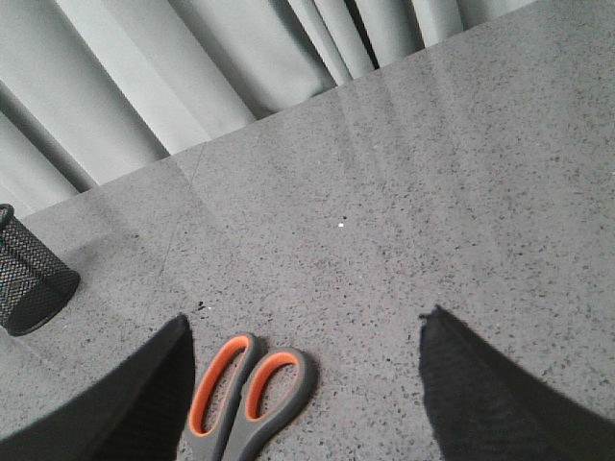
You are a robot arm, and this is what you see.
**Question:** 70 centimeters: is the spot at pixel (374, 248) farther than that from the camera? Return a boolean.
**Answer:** False

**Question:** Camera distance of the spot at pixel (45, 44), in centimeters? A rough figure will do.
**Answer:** Estimated at 55 centimeters.

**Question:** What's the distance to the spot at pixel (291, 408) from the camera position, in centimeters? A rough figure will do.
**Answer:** Roughly 26 centimeters.

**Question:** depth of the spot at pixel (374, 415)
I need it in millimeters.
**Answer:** Maybe 242 millimeters.

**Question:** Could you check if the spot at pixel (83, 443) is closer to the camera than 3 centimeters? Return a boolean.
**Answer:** False

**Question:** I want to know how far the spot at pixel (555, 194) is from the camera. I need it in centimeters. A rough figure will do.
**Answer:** Close to 30 centimeters.

